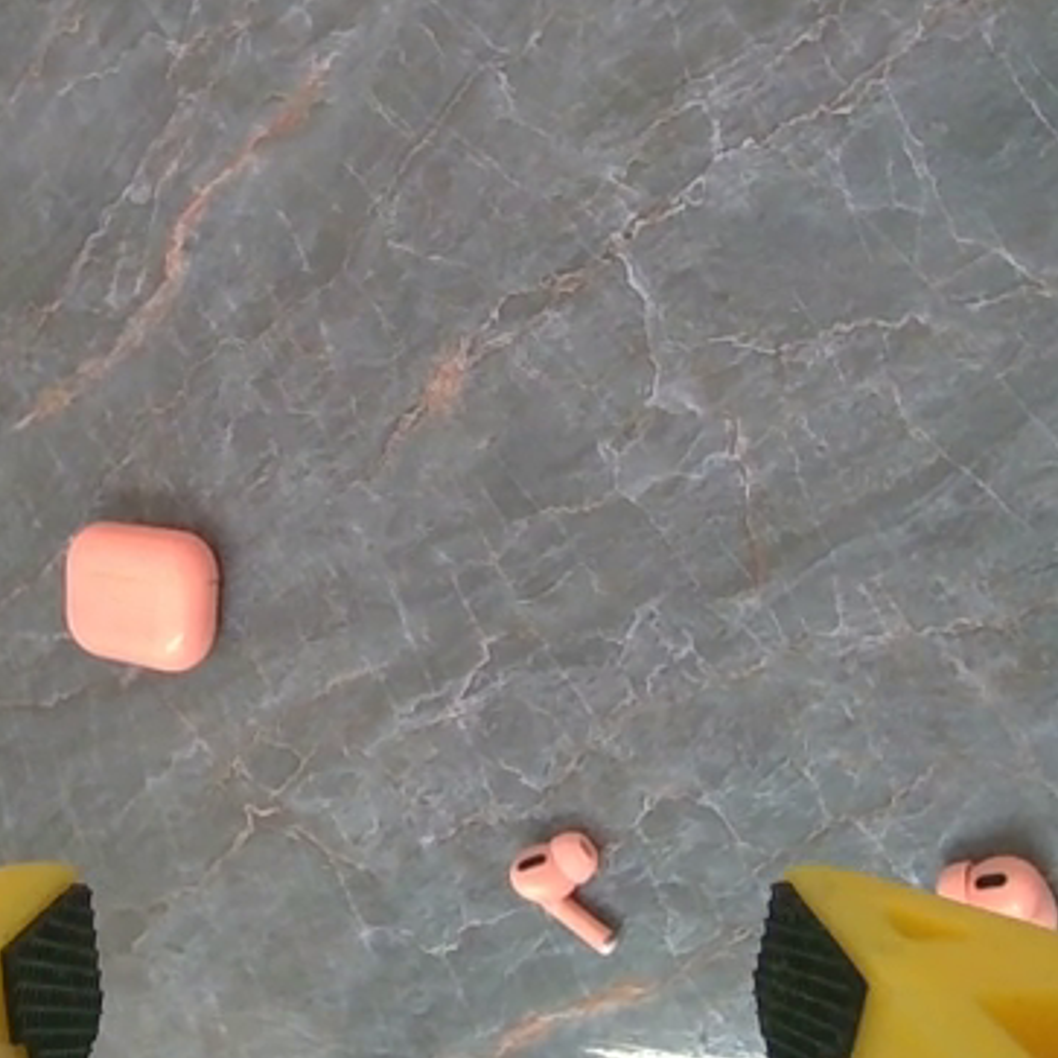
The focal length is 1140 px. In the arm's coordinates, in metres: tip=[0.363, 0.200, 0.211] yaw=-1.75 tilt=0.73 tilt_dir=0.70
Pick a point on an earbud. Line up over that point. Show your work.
Earbud: pixel (558, 864)
Spot straight below the gripper: (924, 635)
Offset right in the picture ~ -0.086 m
Offset up in the picture ~ -0.063 m
Picture right, in the arm's axes = (cos(yaw), sin(yaw)) = (cos(-1.75), sin(-1.75)) = (-0.178, -0.984)
Picture up, in the arm's axes = (-sin(yaw), cos(yaw)) = (0.984, -0.178)
Move = offset right * picture right + offset up * picture up = -0.086 * (-0.178, -0.984) + (-0.063) * (0.984, -0.178) = (-0.047, 0.096) m
Goal = tip + move = (0.363, 0.200) + (-0.047, 0.096) = (0.316, 0.296) m
Distance to move = sqrt((-0.047)**2 + 0.096**2) = 0.107 m
Lined up already (within 0.02 m)? 0.107 >= 0.02, so no
